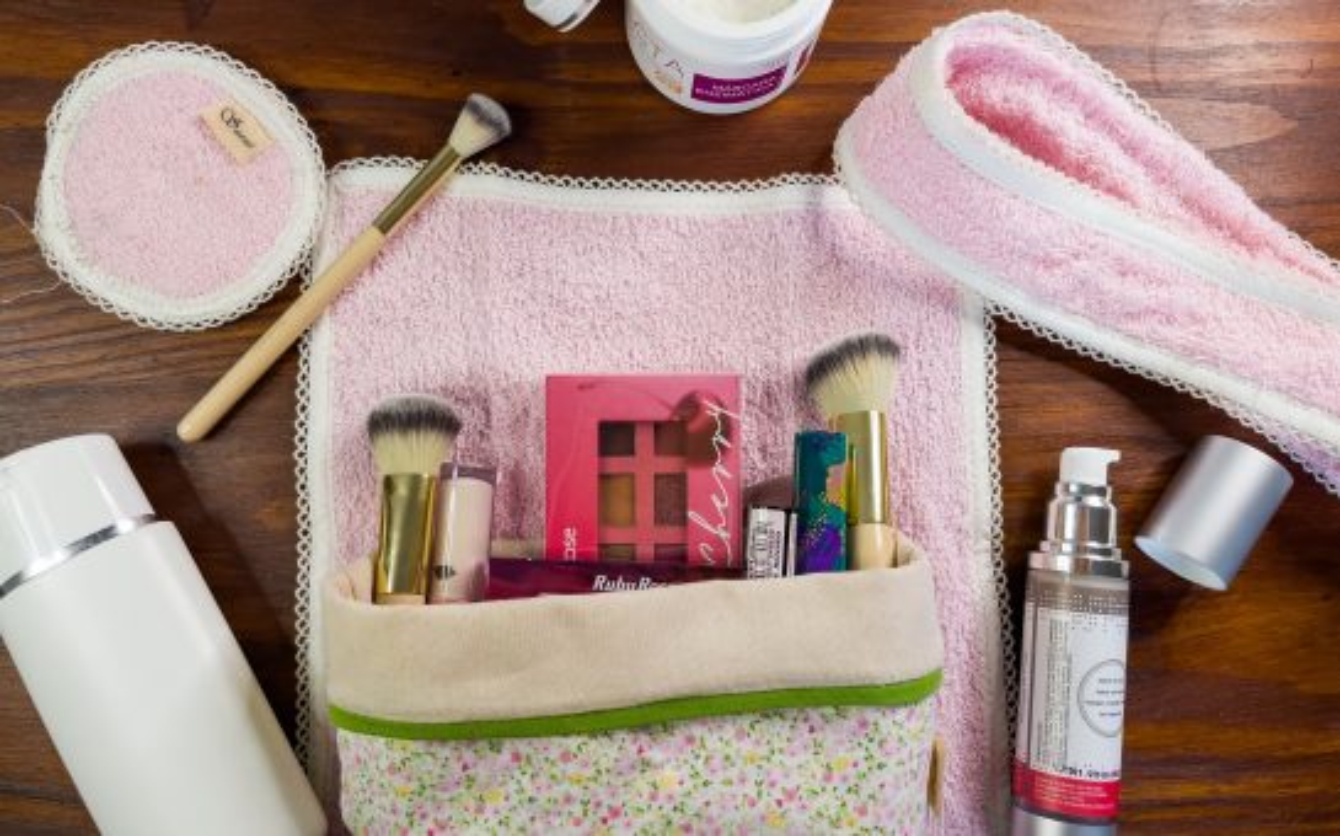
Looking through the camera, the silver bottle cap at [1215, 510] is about 566 millimeters away.
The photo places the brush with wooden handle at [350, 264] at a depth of 568 millimeters.
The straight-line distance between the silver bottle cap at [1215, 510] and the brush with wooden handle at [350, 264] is 316 millimeters.
